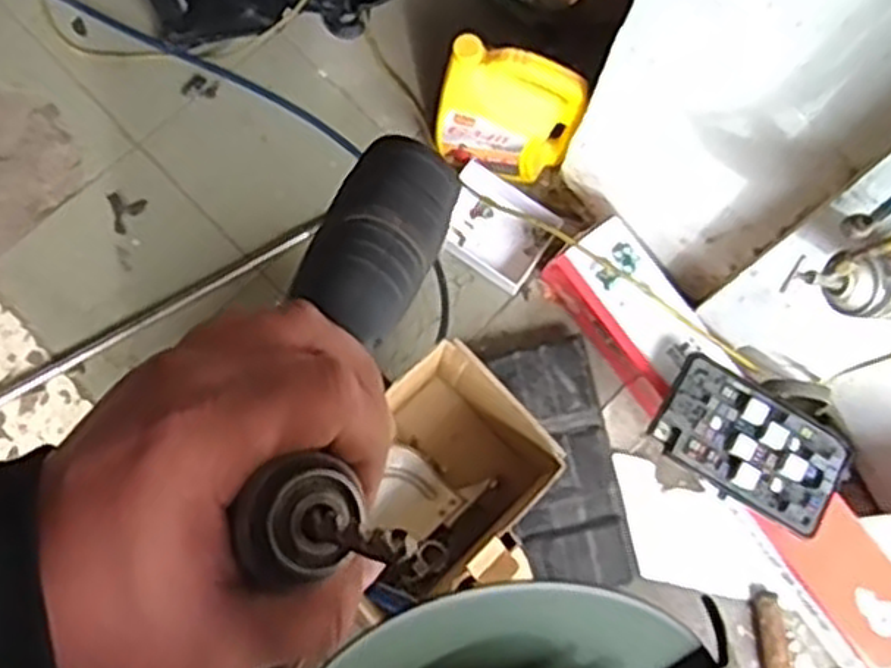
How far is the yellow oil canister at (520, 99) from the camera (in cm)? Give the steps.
Edge pixels: (441, 87), (574, 133)
Real size ≈ 21.3 cm
Size in the image = √((574 - 441)² + (133 - 87)²) = 141 px
Focal length ≈ 950 px
Distance = focal length · real size / size in the image = 950 · 21.3 / 141 = 143.5 cm
